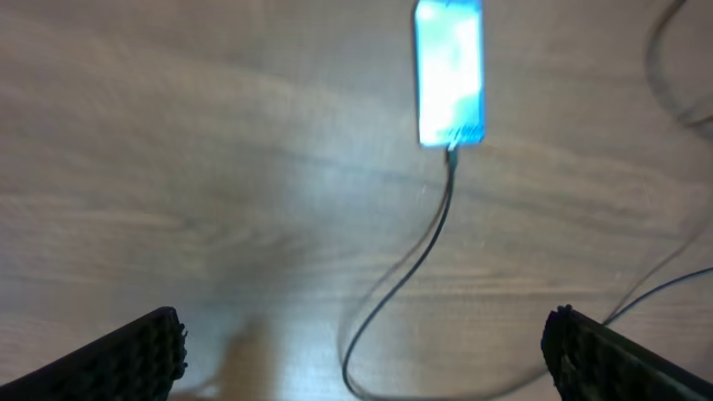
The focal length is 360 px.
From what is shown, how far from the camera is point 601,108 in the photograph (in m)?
0.445

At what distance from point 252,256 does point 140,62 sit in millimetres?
224

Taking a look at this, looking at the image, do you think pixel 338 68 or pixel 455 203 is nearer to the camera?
pixel 338 68

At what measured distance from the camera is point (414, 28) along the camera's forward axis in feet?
1.308

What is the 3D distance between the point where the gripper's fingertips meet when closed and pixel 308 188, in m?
0.303

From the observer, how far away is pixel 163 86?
1.183ft

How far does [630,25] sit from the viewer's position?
1.462ft

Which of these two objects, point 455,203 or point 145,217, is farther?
point 455,203

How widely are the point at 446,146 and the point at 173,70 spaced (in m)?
0.299

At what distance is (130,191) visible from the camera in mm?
361

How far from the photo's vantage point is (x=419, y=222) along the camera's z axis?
413 millimetres

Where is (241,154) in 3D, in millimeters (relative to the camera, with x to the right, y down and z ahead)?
(-121, -49, 377)

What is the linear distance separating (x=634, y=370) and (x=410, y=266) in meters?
0.353

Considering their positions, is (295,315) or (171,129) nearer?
(171,129)

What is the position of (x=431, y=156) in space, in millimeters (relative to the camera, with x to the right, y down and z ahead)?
(84, -51, 411)

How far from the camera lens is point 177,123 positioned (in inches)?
14.36

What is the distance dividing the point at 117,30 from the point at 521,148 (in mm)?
451

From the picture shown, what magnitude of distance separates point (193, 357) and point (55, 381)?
1.204ft

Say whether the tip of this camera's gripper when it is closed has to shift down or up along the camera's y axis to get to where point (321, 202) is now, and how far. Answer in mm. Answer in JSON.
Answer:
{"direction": "up", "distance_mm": 33}

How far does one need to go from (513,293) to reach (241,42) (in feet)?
1.375

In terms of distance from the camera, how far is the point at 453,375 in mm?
431

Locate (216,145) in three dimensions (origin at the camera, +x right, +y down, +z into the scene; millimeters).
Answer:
(-145, -57, 372)

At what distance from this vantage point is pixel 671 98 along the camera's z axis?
46.1 cm

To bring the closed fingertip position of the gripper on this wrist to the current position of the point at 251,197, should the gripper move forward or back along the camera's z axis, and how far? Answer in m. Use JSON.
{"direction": "forward", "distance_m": 0.285}

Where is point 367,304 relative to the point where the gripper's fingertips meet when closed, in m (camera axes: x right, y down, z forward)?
(0.012, 0.083, 0.313)
